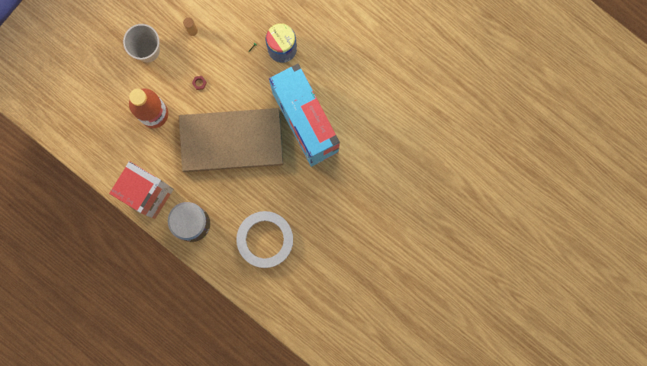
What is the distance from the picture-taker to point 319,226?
256.9 centimetres

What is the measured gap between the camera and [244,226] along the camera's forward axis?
2.544 metres

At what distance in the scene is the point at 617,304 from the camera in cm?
255.7

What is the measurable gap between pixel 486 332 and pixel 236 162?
1.989ft

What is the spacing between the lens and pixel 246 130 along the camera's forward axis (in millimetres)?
2554

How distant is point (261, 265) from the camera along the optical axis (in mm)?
2538

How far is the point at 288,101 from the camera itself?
2398mm

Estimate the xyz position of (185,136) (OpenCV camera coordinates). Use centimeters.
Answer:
(-27.6, -9.4, 255.2)

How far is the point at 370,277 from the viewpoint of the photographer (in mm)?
2560

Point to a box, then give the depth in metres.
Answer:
(230, 139), 2.552 metres

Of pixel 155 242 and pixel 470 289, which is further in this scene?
pixel 155 242

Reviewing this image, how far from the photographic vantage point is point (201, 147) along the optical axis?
2551 mm

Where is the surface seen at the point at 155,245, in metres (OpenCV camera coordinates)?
(-0.447, 0.167, 3.382)

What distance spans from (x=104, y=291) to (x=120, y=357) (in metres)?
0.178

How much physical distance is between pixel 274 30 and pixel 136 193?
0.422 metres

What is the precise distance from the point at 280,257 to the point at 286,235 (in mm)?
46

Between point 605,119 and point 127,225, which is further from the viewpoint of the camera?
point 127,225
